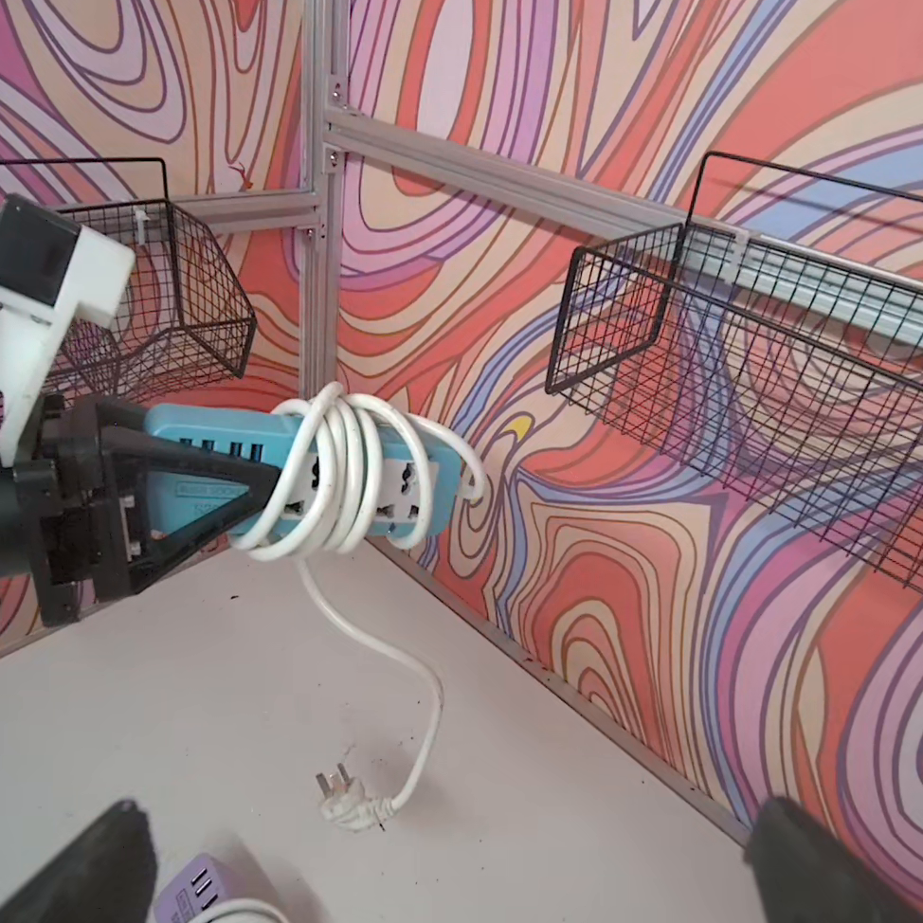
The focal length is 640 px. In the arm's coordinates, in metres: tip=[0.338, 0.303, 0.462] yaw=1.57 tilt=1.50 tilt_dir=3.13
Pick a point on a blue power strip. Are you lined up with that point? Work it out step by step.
Blue power strip: pixel (200, 423)
Going straight down, the gripper lands: below the picture
Offset right in the picture ≈ -0.108 m
Offset up in the picture ≈ 0.205 m
Picture right, in the arm's axes = (cos(yaw), sin(yaw)) = (cos(1.57), sin(1.57)) = (0.001, 1.000)
Picture up, in the arm's axes = (-sin(yaw), cos(yaw)) = (-1.000, 0.001)
Move = offset right × picture right + offset up × picture up = -0.108 × (0.001, 1.000) + 0.205 × (-1.000, 0.001) = (-0.205, -0.108) m
Target = tip + move = (0.338, 0.303) + (-0.205, -0.108) = (0.133, 0.195) m
Length of the move = √((-0.205)² + (-0.108)²) = 0.232 m
Lined up (within 0.02 m)? 0.232 ≥ 0.02, so no
